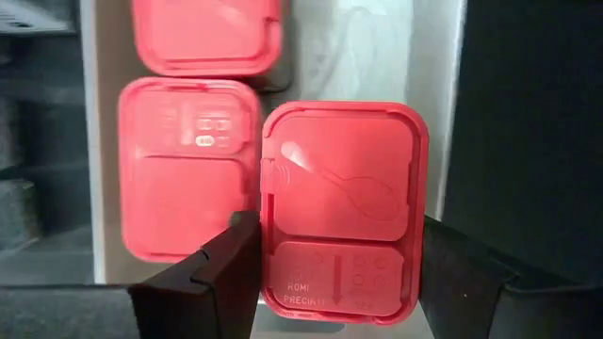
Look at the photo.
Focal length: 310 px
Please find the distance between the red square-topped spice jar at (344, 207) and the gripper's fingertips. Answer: Approx. 2.4 cm.
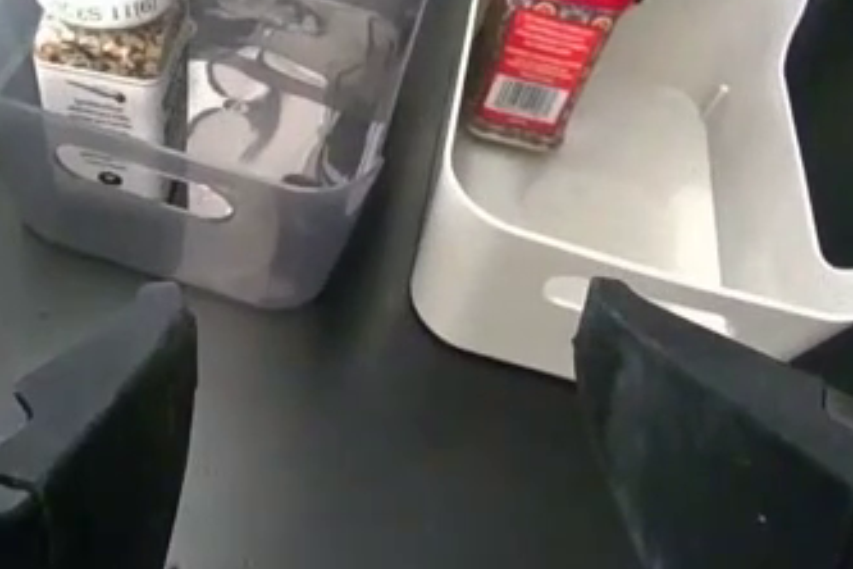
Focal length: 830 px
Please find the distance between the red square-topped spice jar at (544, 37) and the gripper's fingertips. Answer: Approx. 24.3 cm.
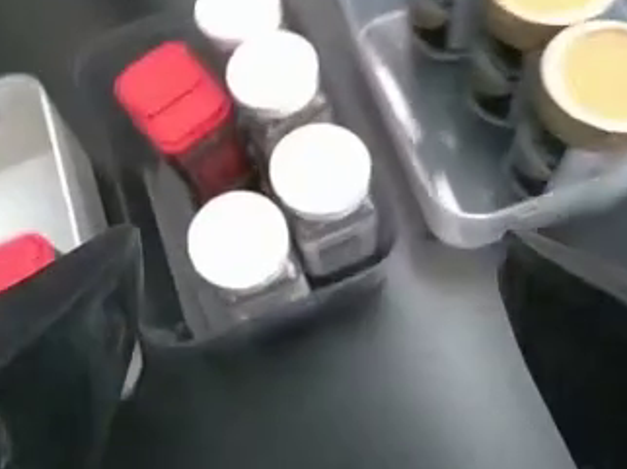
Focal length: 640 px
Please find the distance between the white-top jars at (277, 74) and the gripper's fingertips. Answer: Approx. 22.3 cm.
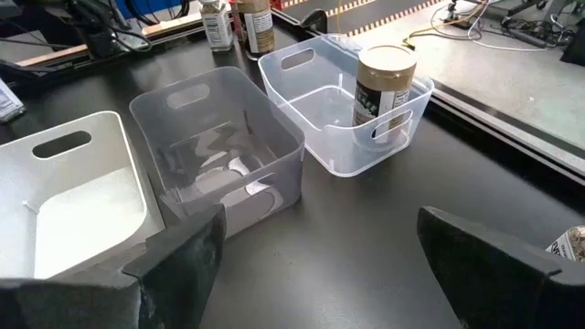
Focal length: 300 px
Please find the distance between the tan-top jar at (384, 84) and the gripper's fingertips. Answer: Approx. 23.0 cm.
